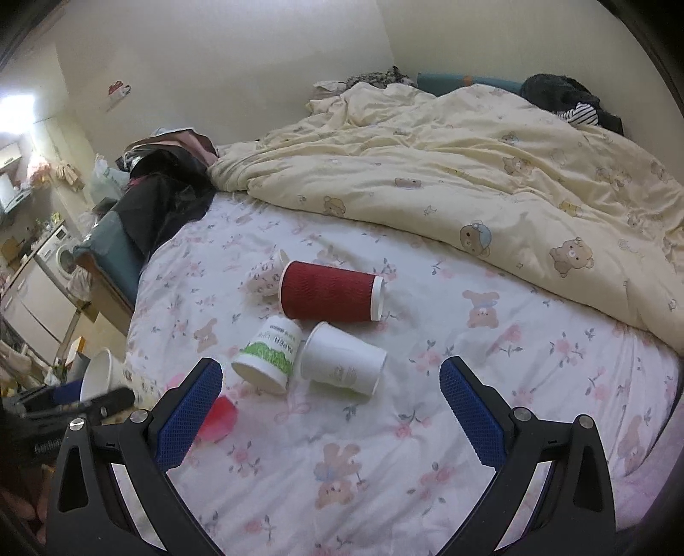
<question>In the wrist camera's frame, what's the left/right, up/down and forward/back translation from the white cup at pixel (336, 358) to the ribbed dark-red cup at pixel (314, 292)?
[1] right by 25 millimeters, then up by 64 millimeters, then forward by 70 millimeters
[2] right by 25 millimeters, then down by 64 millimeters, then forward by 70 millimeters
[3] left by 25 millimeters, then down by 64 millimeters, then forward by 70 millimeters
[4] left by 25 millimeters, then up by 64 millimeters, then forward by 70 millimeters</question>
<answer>4</answer>
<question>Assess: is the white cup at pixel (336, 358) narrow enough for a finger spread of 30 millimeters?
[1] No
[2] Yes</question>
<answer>1</answer>
